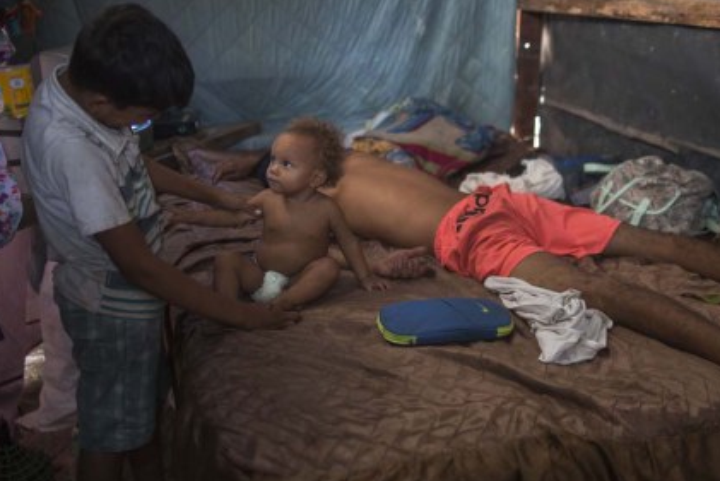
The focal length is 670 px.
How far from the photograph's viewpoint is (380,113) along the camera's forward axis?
425 cm

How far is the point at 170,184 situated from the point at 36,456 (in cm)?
100

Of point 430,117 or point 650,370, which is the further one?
point 430,117

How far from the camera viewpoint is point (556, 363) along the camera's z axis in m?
1.84

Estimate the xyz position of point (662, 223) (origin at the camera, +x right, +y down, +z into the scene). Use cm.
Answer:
(127, -7, 270)

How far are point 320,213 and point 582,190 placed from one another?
1482mm

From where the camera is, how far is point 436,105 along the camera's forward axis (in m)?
4.16

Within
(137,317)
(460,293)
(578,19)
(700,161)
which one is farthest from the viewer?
(578,19)

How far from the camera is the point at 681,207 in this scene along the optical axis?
269 centimetres

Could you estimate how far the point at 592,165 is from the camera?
3.40 metres

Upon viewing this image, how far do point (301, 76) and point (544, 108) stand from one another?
160 cm

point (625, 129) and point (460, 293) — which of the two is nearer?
point (460, 293)

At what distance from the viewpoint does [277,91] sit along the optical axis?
14.1ft

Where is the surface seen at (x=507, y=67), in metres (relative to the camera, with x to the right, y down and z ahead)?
(0.99, -1.16, 4.35)

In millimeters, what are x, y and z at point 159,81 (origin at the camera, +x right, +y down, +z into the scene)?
(-456, -367, 1570)

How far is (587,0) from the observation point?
356 centimetres

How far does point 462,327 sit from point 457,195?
0.97 metres

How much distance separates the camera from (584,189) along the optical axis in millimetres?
3298

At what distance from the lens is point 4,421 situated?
2.35 metres

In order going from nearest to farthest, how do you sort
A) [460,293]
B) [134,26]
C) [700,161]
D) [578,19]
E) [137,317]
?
1. [134,26]
2. [137,317]
3. [460,293]
4. [700,161]
5. [578,19]

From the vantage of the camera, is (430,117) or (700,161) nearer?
(700,161)

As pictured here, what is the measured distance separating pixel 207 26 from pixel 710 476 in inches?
138

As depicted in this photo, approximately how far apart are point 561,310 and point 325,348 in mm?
703
